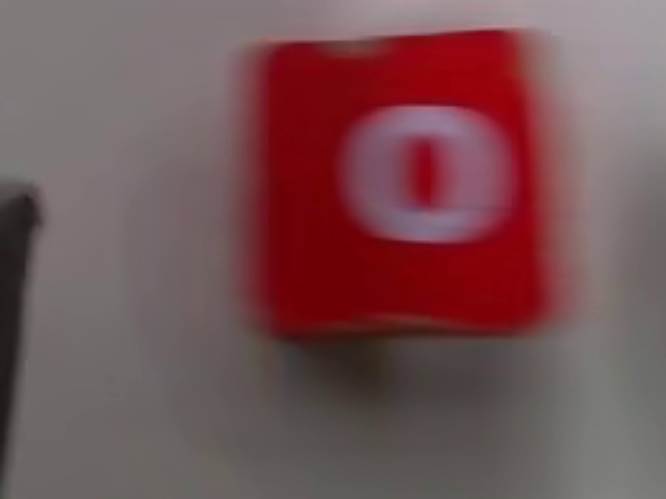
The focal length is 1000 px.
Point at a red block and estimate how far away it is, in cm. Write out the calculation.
Position in the image: (401, 181)
Opposite edges: (251, 189), (547, 180)
Apparent span = √((547 − 251)² + (189 − 180)²) = 296 px
Physical span ≈ 2.9 cm
Depth = focal length × physical span ÷ apparent span = 1000 × 2.9 ÷ 296 = 9.8 cm
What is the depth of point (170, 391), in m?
0.102
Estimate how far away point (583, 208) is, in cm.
10.6
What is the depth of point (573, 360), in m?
0.102
